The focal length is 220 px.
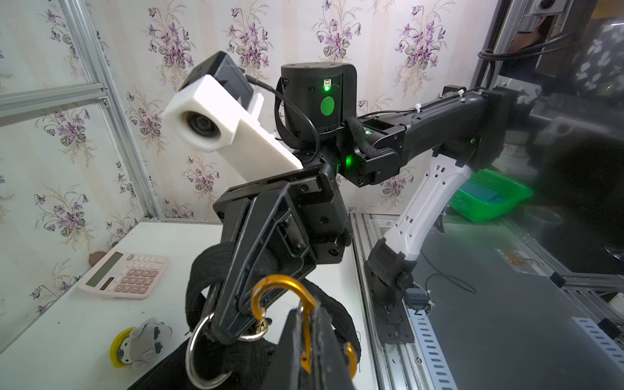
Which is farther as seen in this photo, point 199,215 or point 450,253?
point 199,215

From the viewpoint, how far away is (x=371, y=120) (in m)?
0.279

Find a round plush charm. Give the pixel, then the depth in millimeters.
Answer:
(137, 346), 382 millimeters

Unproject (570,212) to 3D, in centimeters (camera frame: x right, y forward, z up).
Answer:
(77.4, 67.4, -5.0)

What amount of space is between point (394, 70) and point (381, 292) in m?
0.542

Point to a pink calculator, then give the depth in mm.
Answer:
(123, 274), 539 mm

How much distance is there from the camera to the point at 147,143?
0.714 m

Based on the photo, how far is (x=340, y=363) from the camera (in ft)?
0.215

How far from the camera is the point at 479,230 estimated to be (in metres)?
0.763

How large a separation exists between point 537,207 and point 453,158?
1.987 ft

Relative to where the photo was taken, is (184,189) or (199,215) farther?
(199,215)

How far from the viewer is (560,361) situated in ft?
1.448

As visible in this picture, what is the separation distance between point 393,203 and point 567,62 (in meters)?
0.501

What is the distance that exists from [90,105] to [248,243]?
78.4 cm

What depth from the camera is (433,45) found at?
576 millimetres

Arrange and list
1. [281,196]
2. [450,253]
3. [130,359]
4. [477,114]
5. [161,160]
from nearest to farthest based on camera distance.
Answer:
[281,196] < [477,114] < [130,359] < [450,253] < [161,160]

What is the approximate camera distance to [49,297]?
0.512m

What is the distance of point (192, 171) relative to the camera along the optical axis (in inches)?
30.03

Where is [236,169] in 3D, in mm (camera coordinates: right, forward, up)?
(-58, 169, 18)
